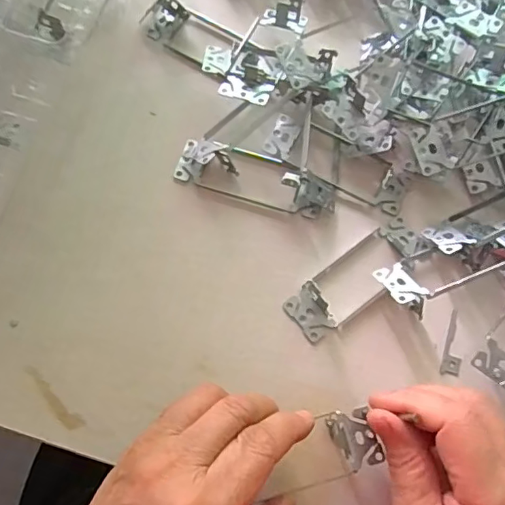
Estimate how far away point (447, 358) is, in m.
0.33
